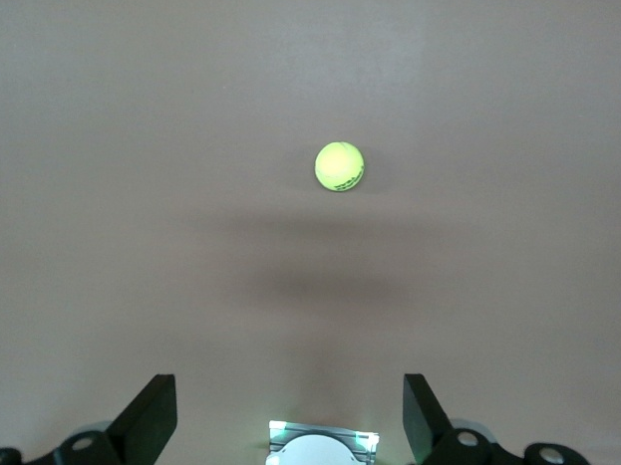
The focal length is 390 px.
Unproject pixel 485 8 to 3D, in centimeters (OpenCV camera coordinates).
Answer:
(22.3, -28.5, 48.5)

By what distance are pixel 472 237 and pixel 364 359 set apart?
0.26m

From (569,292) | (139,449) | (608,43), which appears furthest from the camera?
(569,292)

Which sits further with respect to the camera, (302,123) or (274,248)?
(274,248)

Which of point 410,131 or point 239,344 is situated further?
point 239,344

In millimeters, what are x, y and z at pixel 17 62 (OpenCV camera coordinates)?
(-420, -244, 556)

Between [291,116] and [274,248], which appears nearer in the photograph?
[291,116]

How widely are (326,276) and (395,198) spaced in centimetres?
15.8

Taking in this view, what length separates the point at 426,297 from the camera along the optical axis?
59.6 cm

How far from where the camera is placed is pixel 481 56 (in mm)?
500

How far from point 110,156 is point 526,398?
766 mm

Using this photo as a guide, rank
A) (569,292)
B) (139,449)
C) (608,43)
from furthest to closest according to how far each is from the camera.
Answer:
(569,292) → (608,43) → (139,449)

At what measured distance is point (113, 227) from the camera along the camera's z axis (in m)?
0.61

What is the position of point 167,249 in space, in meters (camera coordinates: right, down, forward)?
(-0.226, 0.027, 0.613)

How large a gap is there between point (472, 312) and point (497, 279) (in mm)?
64

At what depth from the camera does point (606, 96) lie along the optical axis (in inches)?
19.66

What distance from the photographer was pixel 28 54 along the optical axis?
1.811 feet

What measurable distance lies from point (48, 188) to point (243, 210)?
31.2 centimetres

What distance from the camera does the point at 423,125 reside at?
1.740 ft

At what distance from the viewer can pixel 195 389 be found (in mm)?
680

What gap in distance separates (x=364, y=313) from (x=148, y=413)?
511 mm

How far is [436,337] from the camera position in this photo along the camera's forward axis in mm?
612

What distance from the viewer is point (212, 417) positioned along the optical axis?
0.69 metres
